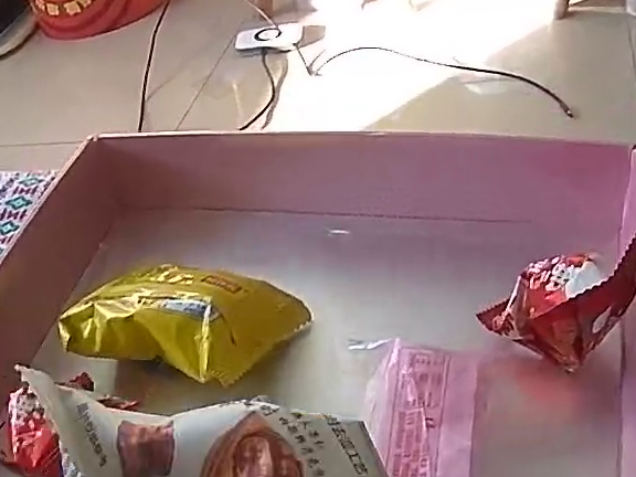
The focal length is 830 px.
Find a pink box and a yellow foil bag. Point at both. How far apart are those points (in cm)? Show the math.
Pink box: at (391, 233), depth ≈ 35.8 cm
Yellow foil bag: at (212, 327), depth ≈ 28.8 cm
Difference across the image ≈ 8.7 cm
Depth difference = 35.8 − 28.8 = 7.0 cm
Straight-line distance = √(difference across the image² + depth difference²) = √(8.7² + 7.0²) = 11.2 cm
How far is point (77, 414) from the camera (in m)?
0.124
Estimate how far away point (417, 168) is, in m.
0.343
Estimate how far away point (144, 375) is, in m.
0.330
